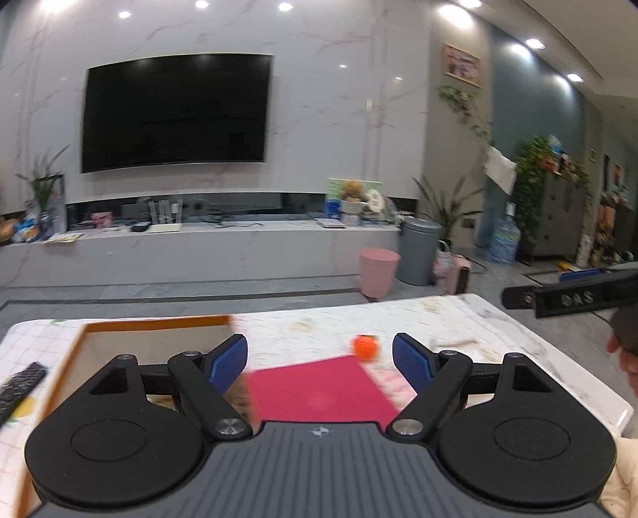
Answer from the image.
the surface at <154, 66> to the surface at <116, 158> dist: 0.6 meters
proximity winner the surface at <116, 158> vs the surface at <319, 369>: The surface at <319, 369>
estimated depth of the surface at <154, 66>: 1.3 meters
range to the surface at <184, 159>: 1.5 meters
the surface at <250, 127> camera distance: 1.6 meters
